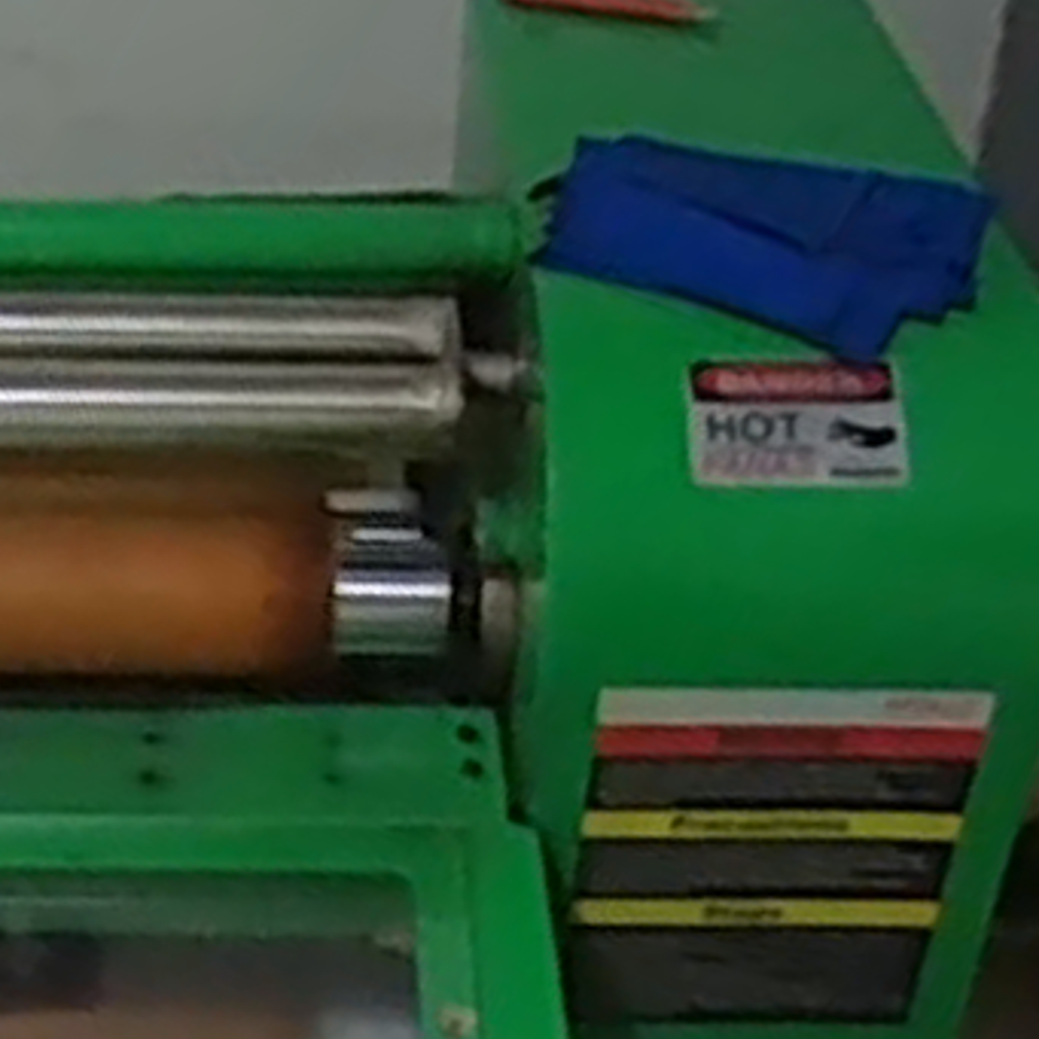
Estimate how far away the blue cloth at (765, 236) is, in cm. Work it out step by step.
Endpoints: (545, 221), (976, 281)
Real size: about 23.8 cm
Size in pixels = sqrt((976 - 545)^2 + (281 - 221)^2) = 435 px
Focal length: about 2220 px
Depth = focal length * real size / size in pixels = 2220 * 23.8 / 435 = 121.5 cm
